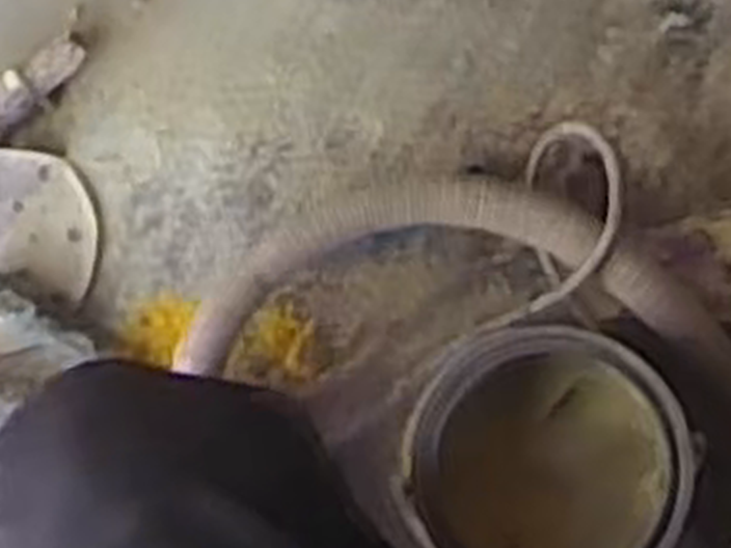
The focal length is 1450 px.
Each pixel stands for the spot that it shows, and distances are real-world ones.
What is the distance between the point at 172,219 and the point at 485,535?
0.28 meters

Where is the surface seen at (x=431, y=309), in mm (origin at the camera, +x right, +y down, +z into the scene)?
(43, 23, 941)

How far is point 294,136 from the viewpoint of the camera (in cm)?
94.5

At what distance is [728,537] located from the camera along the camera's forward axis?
0.92m

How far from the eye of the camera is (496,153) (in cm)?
94.2

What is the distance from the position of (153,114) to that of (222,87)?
0.160 feet

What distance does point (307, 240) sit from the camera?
34.87 inches

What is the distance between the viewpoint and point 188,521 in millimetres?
666

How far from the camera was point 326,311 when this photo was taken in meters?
0.95

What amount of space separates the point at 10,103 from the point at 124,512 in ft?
1.17

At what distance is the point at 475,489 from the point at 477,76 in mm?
266

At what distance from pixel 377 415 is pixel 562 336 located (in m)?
0.17

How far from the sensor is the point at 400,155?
941 mm

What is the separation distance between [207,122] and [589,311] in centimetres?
27.8

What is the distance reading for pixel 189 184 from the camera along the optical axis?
0.95 m

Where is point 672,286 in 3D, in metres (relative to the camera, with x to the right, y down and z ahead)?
(0.187, 0.007, 0.880)

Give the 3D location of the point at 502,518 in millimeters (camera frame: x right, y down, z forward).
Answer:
(86, 151, 916)

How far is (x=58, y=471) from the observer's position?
674 millimetres
